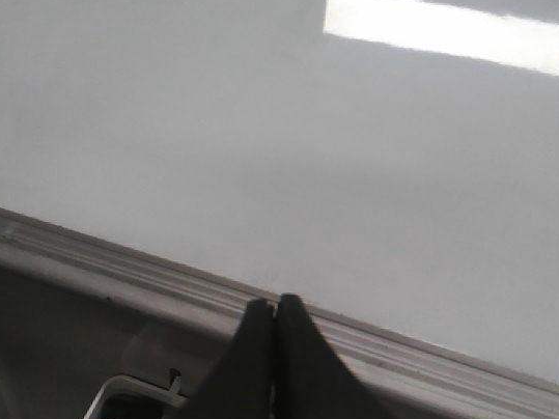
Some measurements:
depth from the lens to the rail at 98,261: 18.6 centimetres
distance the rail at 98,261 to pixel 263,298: 6.2 centimetres
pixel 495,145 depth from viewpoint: 17.6 centimetres
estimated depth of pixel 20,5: 20.0 centimetres
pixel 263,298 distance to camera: 17.9 centimetres
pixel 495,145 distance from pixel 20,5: 18.8 centimetres
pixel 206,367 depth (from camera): 21.2 centimetres
